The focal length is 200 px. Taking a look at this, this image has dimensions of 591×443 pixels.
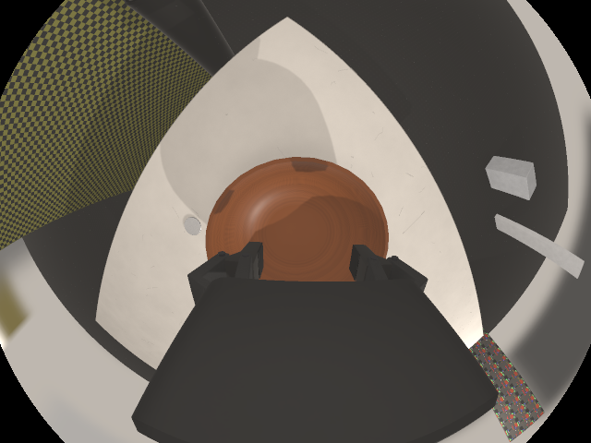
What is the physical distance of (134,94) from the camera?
333 millimetres

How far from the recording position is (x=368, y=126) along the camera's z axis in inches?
6.67

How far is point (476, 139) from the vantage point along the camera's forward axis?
1022mm

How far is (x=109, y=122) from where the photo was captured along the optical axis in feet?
1.05

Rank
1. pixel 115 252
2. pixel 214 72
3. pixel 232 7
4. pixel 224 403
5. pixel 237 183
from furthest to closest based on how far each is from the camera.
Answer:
pixel 232 7
pixel 214 72
pixel 115 252
pixel 237 183
pixel 224 403

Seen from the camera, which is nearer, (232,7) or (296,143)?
(296,143)

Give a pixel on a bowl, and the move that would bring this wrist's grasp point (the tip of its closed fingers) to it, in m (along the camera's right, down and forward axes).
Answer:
(298,219), offset (-0.006, -0.028, 0.051)

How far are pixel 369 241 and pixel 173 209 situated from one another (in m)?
0.21

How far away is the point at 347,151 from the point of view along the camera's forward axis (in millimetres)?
177

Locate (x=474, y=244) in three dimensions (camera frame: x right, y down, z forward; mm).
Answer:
(1676, 212, 1328)

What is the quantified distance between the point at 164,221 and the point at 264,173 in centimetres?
14.0

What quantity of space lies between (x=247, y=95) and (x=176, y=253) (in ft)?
0.63

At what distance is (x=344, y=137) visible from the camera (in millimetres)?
173

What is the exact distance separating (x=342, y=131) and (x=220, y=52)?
0.39 meters

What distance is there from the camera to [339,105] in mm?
162

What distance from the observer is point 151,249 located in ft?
0.67

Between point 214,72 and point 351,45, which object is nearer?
point 214,72

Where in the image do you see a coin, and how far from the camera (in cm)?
[192, 226], 19.5 cm

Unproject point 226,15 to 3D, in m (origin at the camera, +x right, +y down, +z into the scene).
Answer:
(-0.444, -1.331, 0.727)
